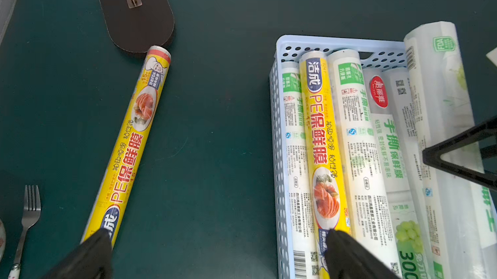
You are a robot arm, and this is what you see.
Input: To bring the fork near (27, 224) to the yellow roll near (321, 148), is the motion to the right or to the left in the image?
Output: right
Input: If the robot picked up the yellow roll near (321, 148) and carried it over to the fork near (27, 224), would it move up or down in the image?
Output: down
